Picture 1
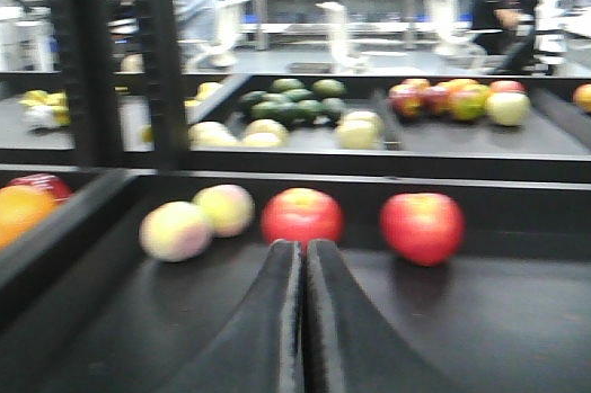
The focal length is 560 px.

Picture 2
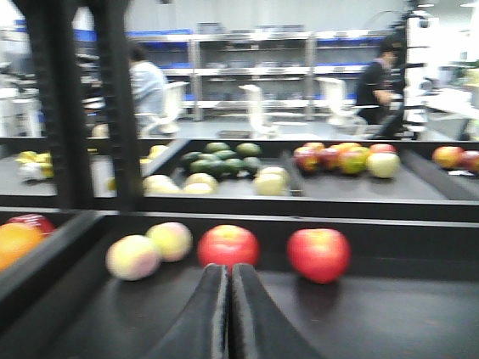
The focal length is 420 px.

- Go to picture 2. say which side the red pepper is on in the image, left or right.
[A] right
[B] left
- [B] left
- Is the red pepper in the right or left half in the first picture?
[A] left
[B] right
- [A] left
